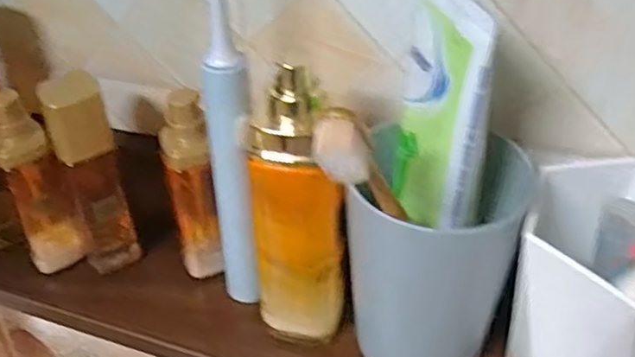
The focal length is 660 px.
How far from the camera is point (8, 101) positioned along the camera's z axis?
0.32 m

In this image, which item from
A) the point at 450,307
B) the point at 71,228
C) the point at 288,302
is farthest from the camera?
the point at 71,228

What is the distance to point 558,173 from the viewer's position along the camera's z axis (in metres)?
0.29

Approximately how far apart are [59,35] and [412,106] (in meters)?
0.22

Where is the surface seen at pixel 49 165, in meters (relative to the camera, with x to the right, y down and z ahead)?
(-0.146, -0.007, 0.344)

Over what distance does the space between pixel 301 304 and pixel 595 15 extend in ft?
0.61

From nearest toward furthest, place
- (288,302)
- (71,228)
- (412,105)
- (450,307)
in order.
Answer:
(412,105)
(450,307)
(288,302)
(71,228)

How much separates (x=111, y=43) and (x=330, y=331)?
0.20m

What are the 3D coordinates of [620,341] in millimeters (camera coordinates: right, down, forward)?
(106, 57, 246)

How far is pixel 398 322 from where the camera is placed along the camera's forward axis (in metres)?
0.31

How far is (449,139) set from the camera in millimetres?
252

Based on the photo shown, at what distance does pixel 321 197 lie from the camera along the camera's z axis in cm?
29.1

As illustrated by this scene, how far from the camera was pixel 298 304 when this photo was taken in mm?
334

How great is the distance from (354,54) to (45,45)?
7.58 inches

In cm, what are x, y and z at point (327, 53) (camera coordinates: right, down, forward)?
(0.4, -6.1, 32.0)

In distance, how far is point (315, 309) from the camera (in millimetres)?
332

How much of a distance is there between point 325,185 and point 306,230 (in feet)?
0.08

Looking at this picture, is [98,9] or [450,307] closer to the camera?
[450,307]

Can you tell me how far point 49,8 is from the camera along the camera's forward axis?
36.0 cm

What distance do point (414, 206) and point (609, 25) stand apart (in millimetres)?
105

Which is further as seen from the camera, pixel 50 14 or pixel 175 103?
pixel 50 14

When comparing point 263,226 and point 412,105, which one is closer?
point 412,105

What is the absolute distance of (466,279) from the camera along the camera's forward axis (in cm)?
28.9
